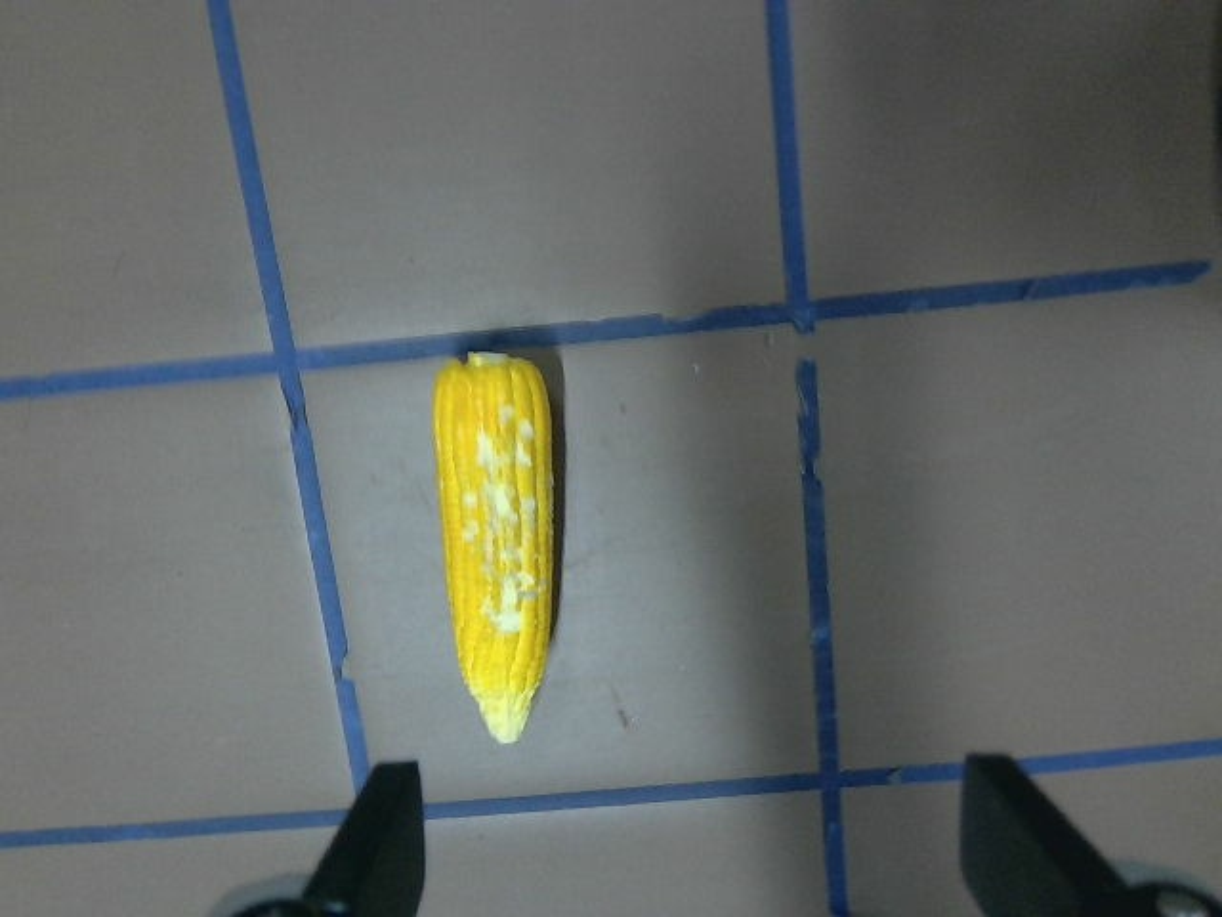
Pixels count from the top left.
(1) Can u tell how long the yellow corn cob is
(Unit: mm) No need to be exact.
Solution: 181 mm
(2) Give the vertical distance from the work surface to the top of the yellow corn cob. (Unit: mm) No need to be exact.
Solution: 48 mm
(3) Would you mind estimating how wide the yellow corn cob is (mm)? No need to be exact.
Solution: 46 mm
